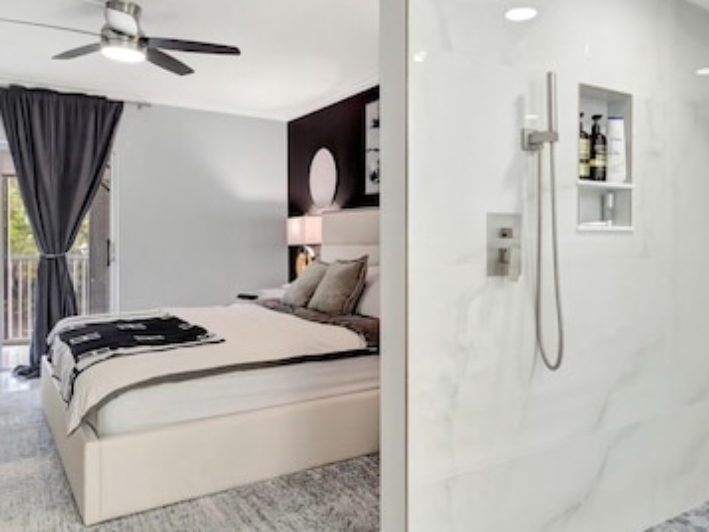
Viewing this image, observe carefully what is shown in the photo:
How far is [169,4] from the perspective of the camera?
3.35 metres

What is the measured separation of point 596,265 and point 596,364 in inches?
14.3

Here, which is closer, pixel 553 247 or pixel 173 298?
pixel 553 247

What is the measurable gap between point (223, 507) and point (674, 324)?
2102mm

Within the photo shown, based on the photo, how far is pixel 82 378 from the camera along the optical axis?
8.87 ft

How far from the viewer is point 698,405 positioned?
2367 mm

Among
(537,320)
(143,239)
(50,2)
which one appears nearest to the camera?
(537,320)

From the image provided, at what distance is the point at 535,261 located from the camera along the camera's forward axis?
1896mm

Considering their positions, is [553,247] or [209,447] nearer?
[553,247]

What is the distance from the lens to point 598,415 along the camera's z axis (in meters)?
2.07

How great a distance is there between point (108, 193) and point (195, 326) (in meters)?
2.87

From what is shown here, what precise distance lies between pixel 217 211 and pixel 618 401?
4.69 meters

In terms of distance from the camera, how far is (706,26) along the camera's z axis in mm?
2309

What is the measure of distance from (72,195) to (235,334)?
2914 mm

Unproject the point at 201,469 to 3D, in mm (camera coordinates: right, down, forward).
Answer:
(-680, 923, 2771)

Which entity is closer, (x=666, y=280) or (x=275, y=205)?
(x=666, y=280)

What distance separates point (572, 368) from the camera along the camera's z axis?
1996 mm

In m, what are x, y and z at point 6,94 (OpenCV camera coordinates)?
(-2.82, -1.42, 5.07)

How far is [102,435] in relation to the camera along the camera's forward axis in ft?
8.61

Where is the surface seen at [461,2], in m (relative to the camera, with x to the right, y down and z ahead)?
(0.32, -0.79, 1.68)

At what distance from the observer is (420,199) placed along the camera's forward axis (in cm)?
166

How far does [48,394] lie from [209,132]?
310cm

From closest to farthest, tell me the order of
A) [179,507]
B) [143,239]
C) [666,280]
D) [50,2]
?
[666,280]
[179,507]
[50,2]
[143,239]
